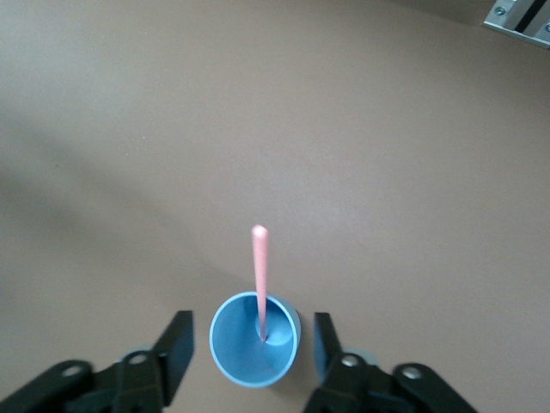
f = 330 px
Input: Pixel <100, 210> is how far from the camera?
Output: 46.2 centimetres
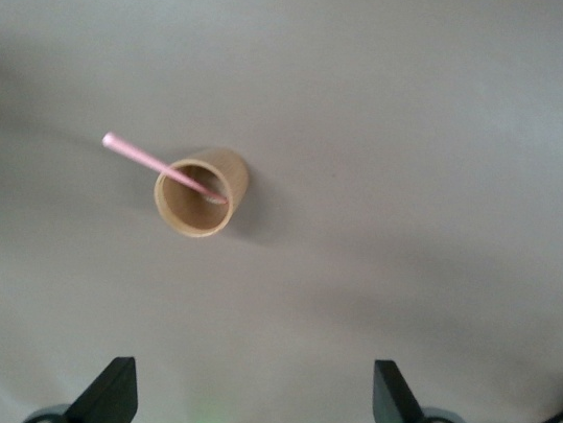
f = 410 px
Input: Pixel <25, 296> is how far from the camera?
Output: 59.6 centimetres
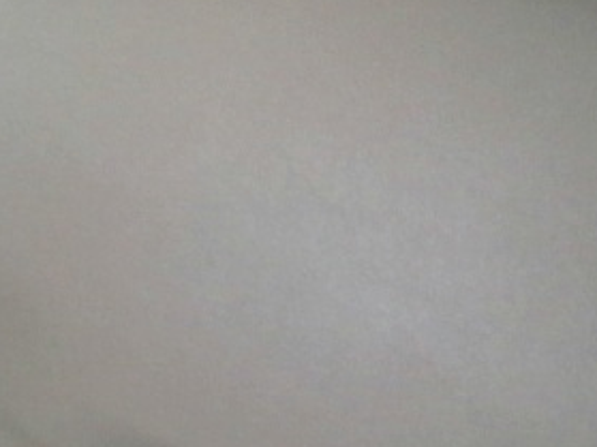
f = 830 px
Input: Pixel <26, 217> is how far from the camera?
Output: 52.5 centimetres
